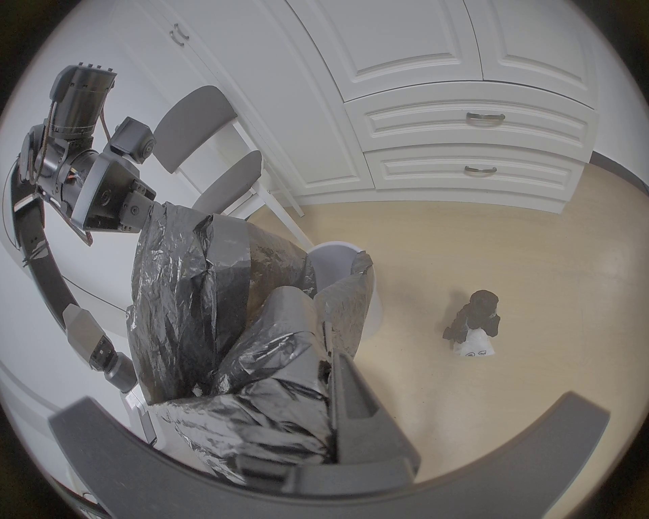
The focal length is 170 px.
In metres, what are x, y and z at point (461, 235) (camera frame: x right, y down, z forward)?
(0.479, -0.086, 0.513)

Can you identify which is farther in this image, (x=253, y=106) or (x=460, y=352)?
(x=253, y=106)

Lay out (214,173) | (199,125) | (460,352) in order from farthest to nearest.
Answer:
(214,173) → (199,125) → (460,352)

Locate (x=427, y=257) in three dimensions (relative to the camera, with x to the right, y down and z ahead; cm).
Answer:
(34.6, -1.0, 53.9)

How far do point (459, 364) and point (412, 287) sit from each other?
0.262 m

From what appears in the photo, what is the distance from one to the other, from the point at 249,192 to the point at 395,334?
1.886 feet

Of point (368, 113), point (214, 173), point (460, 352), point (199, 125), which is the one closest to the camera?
point (460, 352)

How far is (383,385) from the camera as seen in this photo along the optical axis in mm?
404

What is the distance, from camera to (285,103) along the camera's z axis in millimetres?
476

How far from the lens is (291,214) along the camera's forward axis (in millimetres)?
1030

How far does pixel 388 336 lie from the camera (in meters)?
0.471

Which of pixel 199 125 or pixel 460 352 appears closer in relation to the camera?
pixel 460 352

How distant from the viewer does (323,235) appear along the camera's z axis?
0.816m

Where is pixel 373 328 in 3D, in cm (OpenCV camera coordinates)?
(14.3, 19.7, 48.0)

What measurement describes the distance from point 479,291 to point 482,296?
1.2 centimetres

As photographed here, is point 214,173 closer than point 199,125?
No

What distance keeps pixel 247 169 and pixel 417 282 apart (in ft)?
2.094

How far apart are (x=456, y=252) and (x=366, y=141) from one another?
1.565 feet

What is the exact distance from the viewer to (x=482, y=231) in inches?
18.91

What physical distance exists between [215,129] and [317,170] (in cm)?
46.5

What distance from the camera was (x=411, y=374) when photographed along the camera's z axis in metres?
0.387

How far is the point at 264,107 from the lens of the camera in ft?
1.660

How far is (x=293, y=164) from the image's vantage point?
2.418ft
